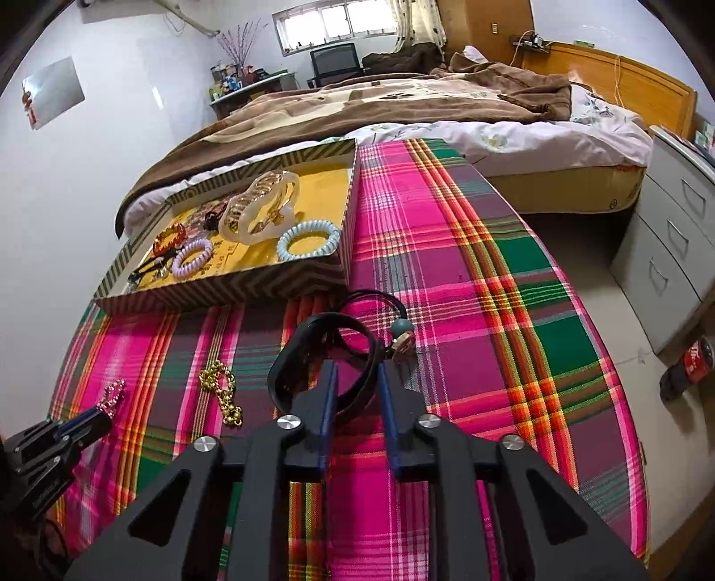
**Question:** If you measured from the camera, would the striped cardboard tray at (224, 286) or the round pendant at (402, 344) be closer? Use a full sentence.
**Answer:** Of the striped cardboard tray at (224, 286) and the round pendant at (402, 344), the lower depth value goes to the round pendant.

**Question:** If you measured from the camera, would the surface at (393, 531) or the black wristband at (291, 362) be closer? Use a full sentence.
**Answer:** Of the surface at (393, 531) and the black wristband at (291, 362), the lower depth value goes to the surface at (393, 531).

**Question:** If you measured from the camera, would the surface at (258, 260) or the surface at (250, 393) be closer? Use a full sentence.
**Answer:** Of the surface at (258, 260) and the surface at (250, 393), the lower depth value goes to the surface at (250, 393).

